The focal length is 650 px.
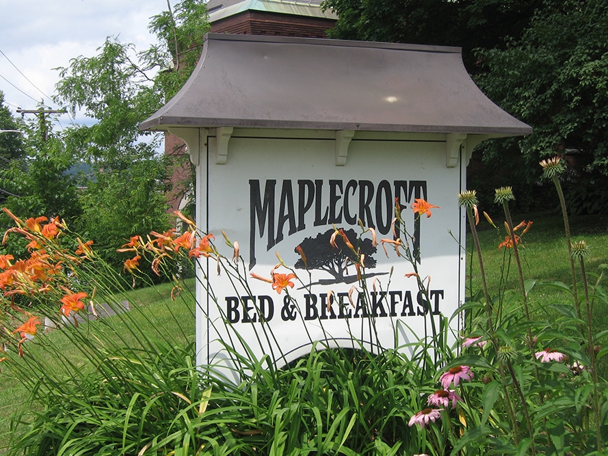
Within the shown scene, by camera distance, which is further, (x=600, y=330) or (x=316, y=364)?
(x=600, y=330)

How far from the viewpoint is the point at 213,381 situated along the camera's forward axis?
3.32 metres

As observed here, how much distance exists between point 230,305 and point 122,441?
38.2 inches

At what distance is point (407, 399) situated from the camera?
3141 mm

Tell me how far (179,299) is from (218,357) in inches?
252

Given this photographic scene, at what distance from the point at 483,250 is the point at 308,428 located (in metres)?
10.5

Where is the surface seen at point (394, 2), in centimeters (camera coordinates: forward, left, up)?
(1709, -239, 596)

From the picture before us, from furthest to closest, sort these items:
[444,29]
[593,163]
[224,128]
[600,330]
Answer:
[444,29], [593,163], [600,330], [224,128]

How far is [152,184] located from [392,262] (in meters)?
10.0

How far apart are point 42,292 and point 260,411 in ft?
3.93

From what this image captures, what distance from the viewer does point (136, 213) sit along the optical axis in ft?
43.1

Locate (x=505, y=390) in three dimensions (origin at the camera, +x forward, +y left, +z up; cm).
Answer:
(251, -79, -63)

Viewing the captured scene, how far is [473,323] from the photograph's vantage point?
3441 millimetres

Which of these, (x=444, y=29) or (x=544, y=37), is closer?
(x=544, y=37)

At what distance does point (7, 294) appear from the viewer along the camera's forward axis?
10.5ft

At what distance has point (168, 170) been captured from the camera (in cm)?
1359

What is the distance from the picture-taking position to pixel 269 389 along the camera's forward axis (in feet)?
10.7

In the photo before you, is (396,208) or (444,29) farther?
(444,29)

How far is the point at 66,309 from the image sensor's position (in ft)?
9.22

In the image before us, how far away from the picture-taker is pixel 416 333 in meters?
3.98

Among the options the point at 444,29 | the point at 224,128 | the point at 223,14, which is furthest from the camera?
the point at 223,14

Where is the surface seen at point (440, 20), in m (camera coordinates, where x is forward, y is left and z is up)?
(17.91, -3.77, 5.77)

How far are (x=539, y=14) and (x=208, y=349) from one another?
41.0 ft
